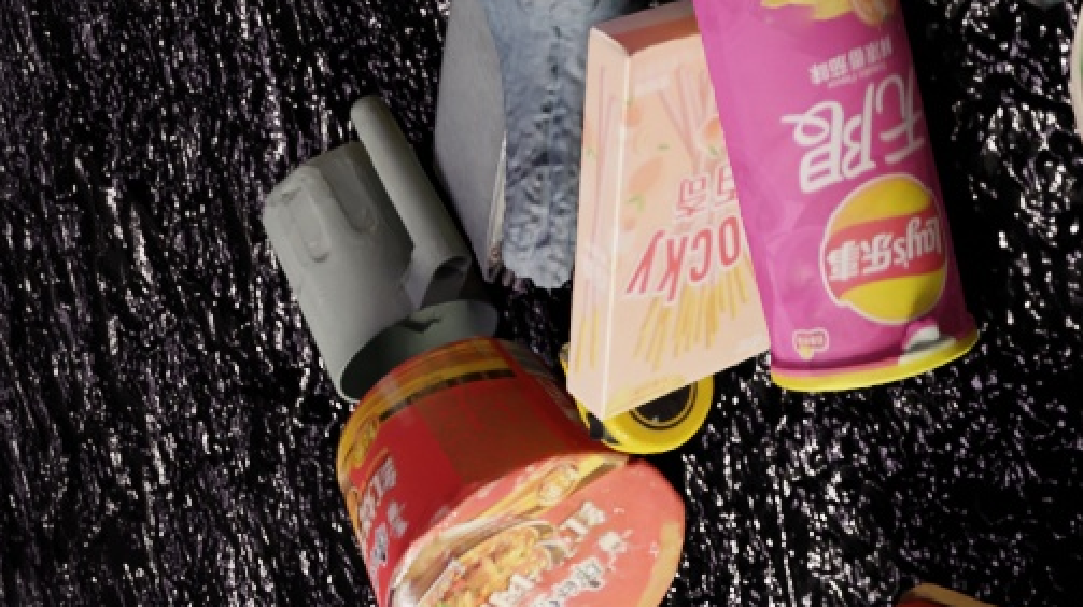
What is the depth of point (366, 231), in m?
0.91
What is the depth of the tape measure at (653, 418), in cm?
81.0
